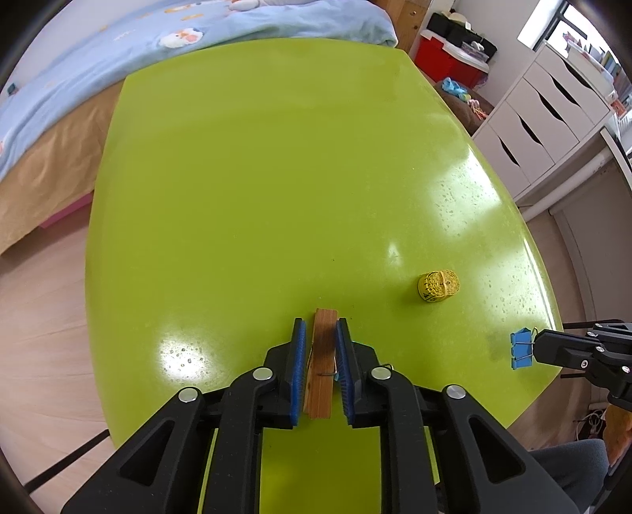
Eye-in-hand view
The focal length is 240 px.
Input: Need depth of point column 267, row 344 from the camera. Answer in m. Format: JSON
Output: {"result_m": 0.130}
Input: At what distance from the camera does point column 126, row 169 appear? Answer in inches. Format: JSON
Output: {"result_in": 6.0}
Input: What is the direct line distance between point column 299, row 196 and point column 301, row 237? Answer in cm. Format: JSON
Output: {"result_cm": 3.1}
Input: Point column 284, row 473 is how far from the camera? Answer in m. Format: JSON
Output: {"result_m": 0.105}
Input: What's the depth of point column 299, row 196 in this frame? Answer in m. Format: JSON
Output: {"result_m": 0.164}
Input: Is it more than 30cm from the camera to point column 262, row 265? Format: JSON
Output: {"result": false}
